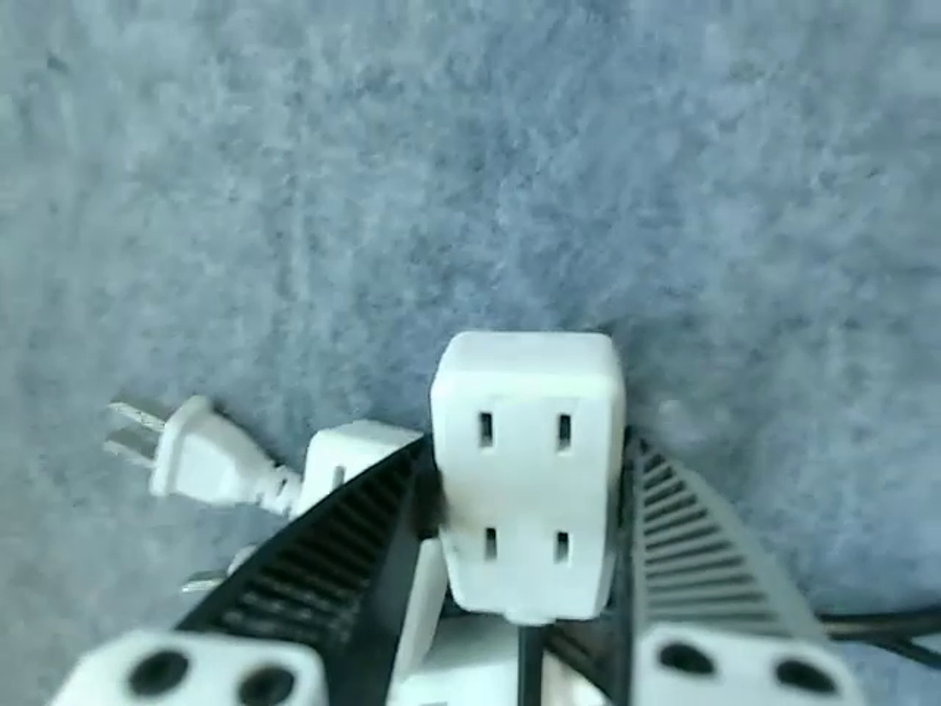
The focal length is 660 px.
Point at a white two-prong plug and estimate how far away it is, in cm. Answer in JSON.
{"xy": [197, 456], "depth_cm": 15.0}
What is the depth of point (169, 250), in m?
0.14
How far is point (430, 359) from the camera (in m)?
0.14
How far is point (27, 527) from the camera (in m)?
0.18
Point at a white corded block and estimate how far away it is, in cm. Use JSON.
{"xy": [527, 405], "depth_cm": 10.6}
